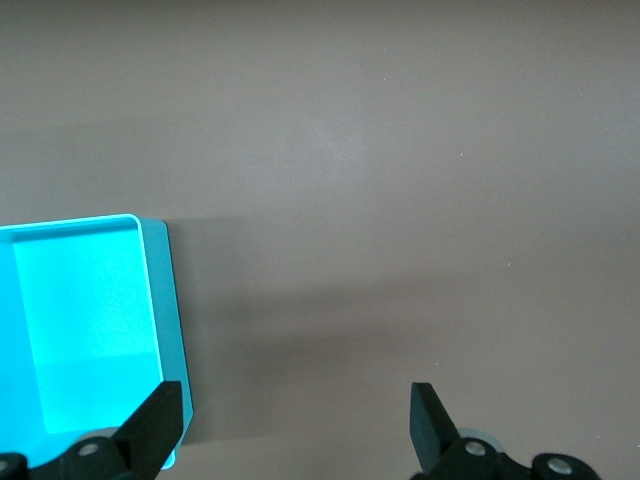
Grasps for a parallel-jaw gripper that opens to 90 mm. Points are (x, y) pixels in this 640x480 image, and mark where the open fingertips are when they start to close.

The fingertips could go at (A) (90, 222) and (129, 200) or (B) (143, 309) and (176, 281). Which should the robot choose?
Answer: B

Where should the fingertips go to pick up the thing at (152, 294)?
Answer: [[140, 300], [178, 278]]

